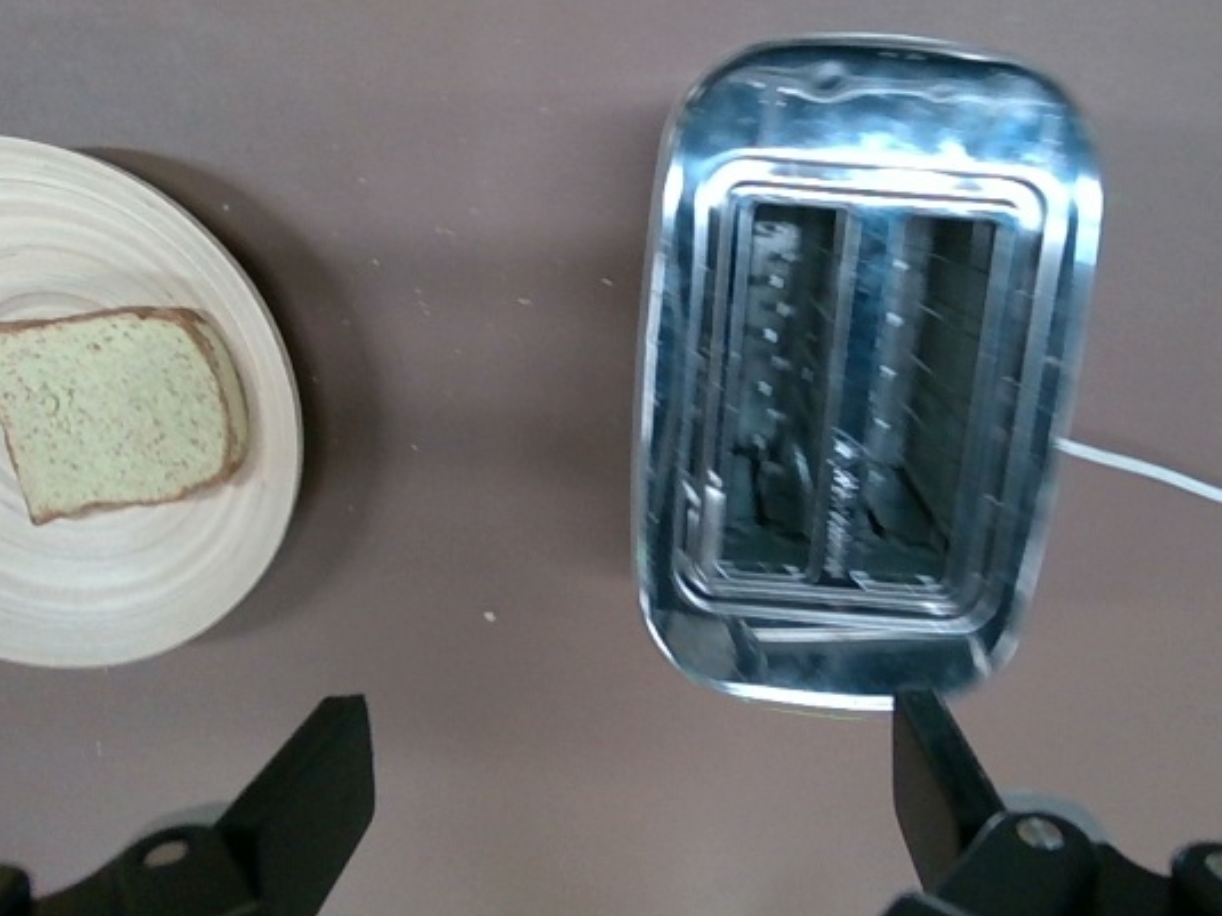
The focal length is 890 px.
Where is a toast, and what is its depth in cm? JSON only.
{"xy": [103, 410], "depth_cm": 50.8}
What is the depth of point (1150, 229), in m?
0.471
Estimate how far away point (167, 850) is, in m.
0.103
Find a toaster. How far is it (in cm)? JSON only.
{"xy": [869, 357], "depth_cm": 32.3}
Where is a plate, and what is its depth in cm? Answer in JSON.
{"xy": [94, 565], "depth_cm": 53.1}
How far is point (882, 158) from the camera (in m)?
0.302
